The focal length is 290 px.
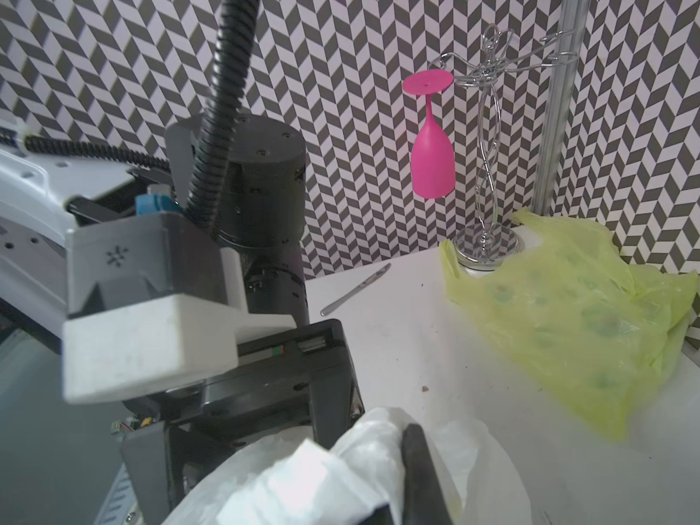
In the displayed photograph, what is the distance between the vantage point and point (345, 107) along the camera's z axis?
1.762ft

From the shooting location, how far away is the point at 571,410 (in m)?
0.352

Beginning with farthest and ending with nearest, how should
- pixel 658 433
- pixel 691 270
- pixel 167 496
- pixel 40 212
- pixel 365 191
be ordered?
pixel 365 191 → pixel 691 270 → pixel 658 433 → pixel 40 212 → pixel 167 496

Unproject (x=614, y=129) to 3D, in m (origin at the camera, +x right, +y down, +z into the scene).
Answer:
(0.438, -0.207, 0.448)

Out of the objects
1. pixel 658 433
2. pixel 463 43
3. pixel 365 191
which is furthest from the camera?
pixel 365 191

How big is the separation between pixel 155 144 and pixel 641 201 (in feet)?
2.707

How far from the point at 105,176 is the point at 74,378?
0.180 metres

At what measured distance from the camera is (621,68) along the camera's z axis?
419 mm

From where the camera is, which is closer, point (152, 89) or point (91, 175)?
point (91, 175)

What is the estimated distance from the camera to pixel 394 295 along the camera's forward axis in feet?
1.935

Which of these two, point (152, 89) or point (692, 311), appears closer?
point (692, 311)

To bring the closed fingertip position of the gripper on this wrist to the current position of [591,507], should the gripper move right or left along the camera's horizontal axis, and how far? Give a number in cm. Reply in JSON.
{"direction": "right", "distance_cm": 24.7}

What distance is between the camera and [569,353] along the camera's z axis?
0.394 meters

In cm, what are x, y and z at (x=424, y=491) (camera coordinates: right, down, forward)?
(1.7, 4.8, 6.2)

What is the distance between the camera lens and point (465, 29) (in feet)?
1.584

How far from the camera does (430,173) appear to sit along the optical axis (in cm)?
49.3

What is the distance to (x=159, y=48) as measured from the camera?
0.503m

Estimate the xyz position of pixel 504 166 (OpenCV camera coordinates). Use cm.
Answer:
(34.2, -19.7, 61.9)

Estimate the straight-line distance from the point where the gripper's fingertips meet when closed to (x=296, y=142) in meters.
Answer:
0.147

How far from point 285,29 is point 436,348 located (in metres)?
0.525

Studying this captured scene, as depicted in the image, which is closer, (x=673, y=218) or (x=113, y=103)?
(x=673, y=218)

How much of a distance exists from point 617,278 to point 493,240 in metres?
0.230

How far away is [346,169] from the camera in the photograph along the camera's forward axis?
1.957ft

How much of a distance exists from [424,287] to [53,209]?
517 mm

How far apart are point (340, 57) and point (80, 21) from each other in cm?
37.0

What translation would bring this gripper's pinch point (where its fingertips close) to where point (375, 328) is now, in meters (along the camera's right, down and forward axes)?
(0.038, 0.060, 0.442)

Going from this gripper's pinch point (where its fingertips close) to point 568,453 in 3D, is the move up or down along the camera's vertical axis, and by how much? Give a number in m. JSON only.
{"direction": "down", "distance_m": 0.161}
